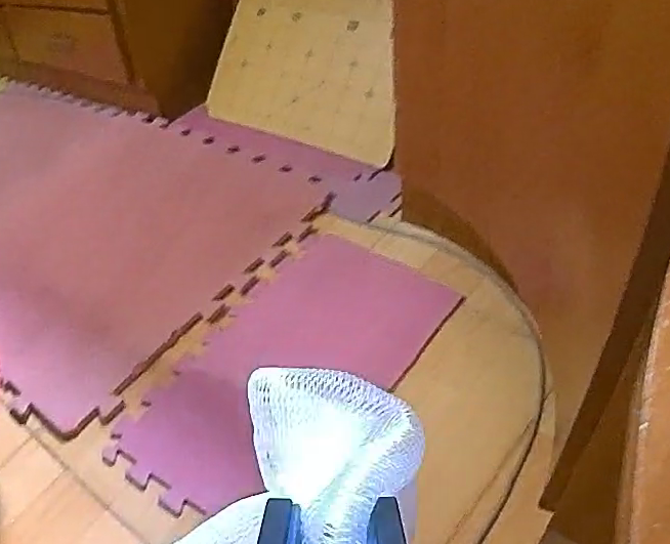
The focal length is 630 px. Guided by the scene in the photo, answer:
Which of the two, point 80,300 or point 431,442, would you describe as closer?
point 431,442

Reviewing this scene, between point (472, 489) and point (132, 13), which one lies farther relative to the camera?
point (132, 13)

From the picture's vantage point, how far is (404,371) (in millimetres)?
783

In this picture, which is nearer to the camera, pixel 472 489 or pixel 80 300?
pixel 472 489

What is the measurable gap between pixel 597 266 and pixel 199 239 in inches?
24.88

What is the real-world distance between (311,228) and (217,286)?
0.18 metres

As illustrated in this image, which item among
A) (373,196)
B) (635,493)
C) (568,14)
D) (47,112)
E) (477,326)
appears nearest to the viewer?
(635,493)

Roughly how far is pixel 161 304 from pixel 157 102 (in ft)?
1.80

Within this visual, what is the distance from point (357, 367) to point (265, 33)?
73.4 cm

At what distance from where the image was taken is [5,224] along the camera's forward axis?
106.2 cm

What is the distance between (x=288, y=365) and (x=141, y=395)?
194 mm

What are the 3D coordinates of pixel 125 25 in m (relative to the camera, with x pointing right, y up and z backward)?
(-0.396, 0.482, -1.105)

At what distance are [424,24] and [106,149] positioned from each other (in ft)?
2.45

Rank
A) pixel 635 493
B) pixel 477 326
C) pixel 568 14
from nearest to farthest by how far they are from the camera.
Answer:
pixel 635 493 < pixel 568 14 < pixel 477 326

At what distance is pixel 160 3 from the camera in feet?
3.74

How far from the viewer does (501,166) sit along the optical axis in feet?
2.27

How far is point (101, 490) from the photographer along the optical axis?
0.68 m

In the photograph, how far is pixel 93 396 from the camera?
0.77 m

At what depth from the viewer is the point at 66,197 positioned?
3.601ft

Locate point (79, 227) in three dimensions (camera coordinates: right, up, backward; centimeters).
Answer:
(-43.7, 8.4, -102.8)

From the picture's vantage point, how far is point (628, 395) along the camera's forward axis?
36.3 centimetres

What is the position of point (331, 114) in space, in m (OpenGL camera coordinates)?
(-0.006, 0.286, -1.121)

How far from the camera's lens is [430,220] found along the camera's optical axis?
0.95 metres
